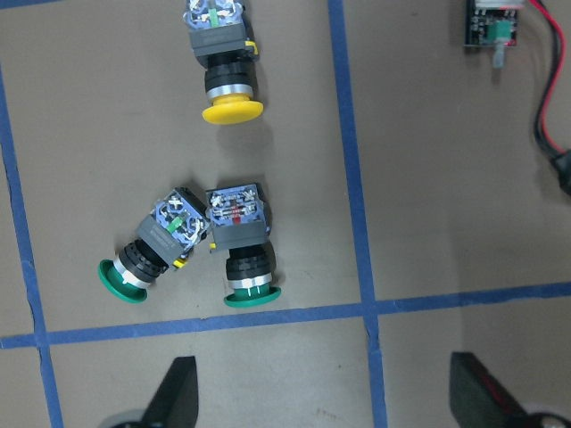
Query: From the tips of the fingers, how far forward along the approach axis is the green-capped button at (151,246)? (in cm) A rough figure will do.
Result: 11 cm
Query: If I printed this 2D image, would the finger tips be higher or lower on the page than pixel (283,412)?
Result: Higher
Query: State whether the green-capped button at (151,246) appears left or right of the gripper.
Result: Left
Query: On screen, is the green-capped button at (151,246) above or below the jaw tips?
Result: Above
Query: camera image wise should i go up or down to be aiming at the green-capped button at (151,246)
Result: Up
